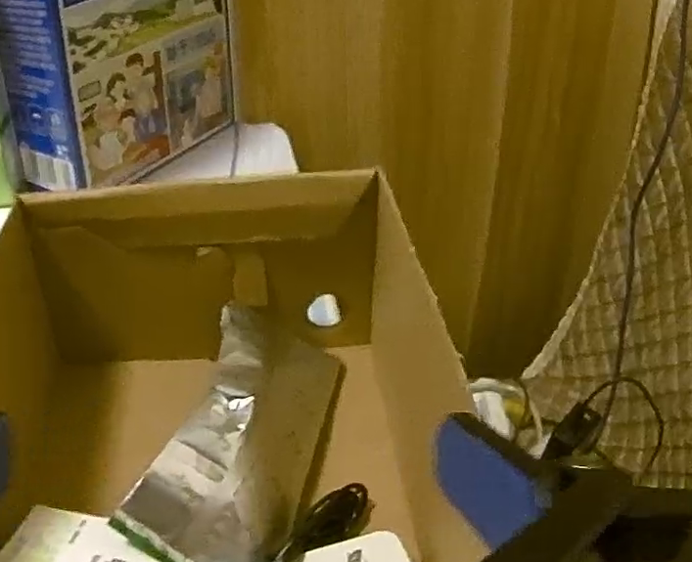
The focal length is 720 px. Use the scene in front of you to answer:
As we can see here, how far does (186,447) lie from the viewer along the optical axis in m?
0.318

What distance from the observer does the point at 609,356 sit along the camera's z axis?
0.789 m

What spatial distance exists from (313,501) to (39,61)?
39.8cm

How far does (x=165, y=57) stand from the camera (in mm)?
619

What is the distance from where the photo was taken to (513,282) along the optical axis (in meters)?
0.952

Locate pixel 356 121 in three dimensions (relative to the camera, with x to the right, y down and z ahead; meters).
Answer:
(0.014, -0.168, 0.765)

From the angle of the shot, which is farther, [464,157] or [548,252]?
[548,252]

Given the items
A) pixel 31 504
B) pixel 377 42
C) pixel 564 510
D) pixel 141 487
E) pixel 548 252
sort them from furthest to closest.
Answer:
1. pixel 548 252
2. pixel 377 42
3. pixel 31 504
4. pixel 141 487
5. pixel 564 510

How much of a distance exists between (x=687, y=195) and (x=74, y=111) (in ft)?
1.897

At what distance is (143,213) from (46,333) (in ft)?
0.332

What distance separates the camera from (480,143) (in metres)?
0.816

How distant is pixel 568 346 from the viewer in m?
0.869

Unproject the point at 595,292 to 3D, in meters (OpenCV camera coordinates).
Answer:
(0.291, 0.015, 0.816)

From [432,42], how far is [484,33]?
0.197ft

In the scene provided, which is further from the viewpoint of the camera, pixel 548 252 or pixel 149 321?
pixel 548 252

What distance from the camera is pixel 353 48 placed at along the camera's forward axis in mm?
717

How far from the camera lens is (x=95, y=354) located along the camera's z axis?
0.435 metres

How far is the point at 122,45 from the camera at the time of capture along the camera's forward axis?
56.6cm

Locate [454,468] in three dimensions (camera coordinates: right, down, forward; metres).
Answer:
(0.020, 0.033, 0.127)

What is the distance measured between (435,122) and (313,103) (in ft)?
0.456

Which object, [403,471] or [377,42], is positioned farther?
[377,42]

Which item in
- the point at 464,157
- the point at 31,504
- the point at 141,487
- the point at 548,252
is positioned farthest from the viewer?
the point at 548,252

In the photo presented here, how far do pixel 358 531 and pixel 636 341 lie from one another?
19.97 inches
